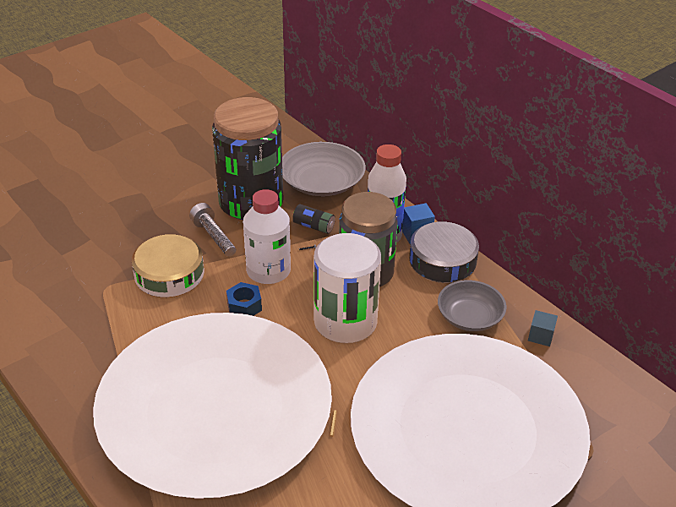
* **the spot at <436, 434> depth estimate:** 37.2 inches.
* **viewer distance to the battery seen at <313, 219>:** 46.5 inches.
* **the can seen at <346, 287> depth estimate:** 38.7 inches.
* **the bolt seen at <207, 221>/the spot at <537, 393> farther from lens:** The bolt seen at <207, 221>.
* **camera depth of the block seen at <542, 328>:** 40.8 inches.
